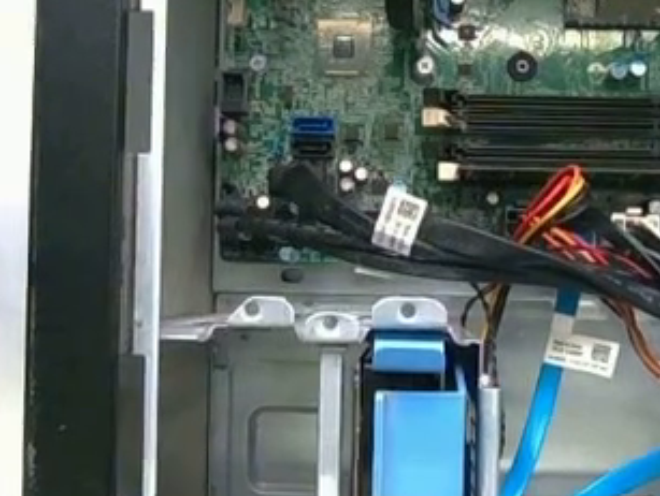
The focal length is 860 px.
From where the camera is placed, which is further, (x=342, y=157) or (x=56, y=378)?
(x=342, y=157)

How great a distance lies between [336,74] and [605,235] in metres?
0.125

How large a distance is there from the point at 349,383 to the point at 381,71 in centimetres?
17.1

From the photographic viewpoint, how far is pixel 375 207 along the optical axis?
33.7 cm

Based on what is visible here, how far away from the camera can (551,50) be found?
1.099 ft

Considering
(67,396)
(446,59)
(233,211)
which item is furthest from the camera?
(446,59)

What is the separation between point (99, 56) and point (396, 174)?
0.169m

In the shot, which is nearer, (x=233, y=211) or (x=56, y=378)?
(x=56, y=378)

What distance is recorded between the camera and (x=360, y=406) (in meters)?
0.203

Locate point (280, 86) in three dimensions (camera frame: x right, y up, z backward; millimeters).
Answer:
(-19, 64, -343)

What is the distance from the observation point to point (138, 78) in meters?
0.192

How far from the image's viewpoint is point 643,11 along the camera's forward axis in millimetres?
330

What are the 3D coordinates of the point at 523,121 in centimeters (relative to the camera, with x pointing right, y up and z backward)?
(7.5, 4.9, -32.7)

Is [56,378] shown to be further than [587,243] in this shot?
No

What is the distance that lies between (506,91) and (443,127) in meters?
0.031

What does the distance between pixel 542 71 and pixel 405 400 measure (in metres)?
0.186

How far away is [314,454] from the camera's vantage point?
1.152 ft

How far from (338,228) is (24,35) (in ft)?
0.591

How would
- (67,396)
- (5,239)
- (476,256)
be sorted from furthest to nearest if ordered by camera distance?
(5,239), (476,256), (67,396)

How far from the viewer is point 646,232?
0.966 feet

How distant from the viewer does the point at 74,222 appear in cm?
18.7

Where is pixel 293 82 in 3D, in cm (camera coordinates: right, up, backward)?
(-1.4, 6.6, -34.3)

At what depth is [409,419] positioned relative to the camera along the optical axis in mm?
196
